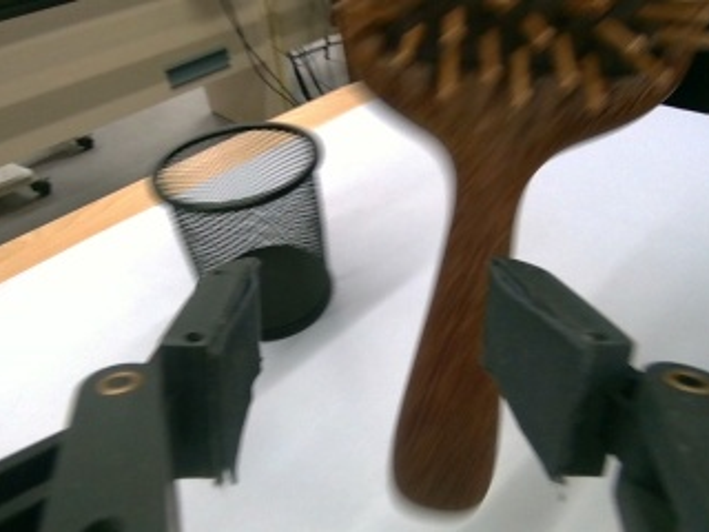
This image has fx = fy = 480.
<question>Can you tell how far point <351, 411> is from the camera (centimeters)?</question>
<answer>Seen from the camera, point <351, 411> lies at a depth of 24.1 cm.</answer>
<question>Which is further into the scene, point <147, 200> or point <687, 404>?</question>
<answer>Looking at point <147, 200> and point <687, 404>, the one further back is point <147, 200>.</answer>
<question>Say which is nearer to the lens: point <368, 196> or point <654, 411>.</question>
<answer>For point <368, 196> versus point <654, 411>, closer to the camera is point <654, 411>.</answer>
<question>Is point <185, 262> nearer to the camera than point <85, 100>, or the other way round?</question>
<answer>Looking at point <85, 100> and point <185, 262>, the camera sits closer to point <185, 262>.</answer>
